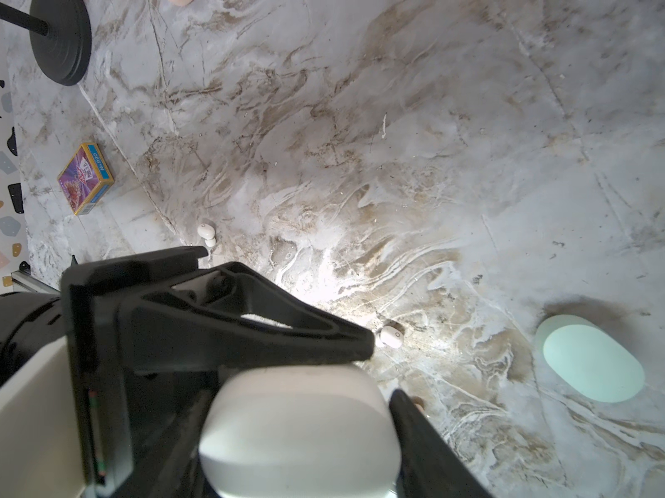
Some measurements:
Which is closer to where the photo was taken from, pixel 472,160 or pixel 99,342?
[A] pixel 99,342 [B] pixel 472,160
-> A
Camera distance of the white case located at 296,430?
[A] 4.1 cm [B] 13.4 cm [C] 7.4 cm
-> C
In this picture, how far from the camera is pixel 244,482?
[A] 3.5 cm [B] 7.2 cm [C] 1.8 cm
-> B
